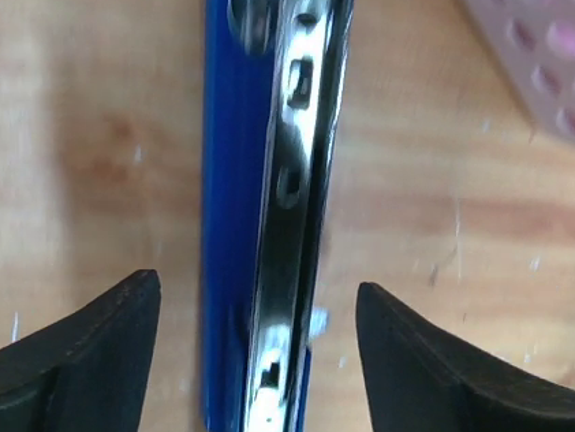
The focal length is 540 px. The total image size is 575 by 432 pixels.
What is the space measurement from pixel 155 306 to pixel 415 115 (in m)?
0.094

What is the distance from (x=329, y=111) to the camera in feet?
0.417

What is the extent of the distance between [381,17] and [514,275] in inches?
4.01

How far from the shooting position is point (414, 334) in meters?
0.104

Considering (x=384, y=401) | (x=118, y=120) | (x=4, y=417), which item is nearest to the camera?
(x=4, y=417)

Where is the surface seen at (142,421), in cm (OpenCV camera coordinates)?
(-4.8, 6.8, 17.3)

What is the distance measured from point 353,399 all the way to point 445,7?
0.433 ft

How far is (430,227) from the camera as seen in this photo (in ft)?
0.576

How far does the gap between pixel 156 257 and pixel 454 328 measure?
0.355 feet

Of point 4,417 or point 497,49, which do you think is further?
point 497,49

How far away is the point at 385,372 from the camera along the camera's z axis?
0.119m

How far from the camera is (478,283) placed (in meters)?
0.188

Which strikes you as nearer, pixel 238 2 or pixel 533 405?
pixel 533 405

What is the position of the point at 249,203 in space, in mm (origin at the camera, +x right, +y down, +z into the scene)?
(-11, -4, 147)

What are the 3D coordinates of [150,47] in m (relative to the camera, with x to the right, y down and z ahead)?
(-0.035, -0.043, 0.136)

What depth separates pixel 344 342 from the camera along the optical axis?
182 mm

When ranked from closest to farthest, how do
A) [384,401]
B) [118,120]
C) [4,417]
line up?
[4,417], [384,401], [118,120]

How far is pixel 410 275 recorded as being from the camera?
7.08 inches

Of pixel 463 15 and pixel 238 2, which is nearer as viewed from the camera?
pixel 238 2

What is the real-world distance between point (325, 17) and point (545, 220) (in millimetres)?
114

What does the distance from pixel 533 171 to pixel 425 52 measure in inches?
2.24

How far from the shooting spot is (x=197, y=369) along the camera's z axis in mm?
171

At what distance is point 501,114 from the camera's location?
0.168m
